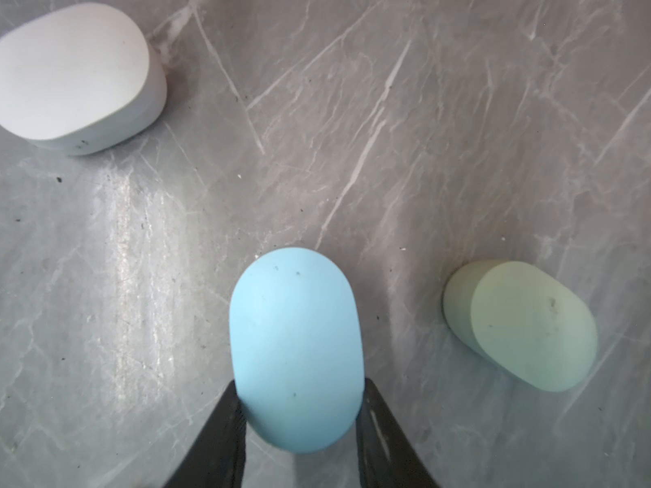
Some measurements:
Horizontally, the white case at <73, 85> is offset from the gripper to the left.
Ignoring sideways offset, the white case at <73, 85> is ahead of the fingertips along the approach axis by 5.0 centimeters.
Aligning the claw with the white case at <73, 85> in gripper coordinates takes 8.1 centimeters to the left and 8.8 centimeters up.
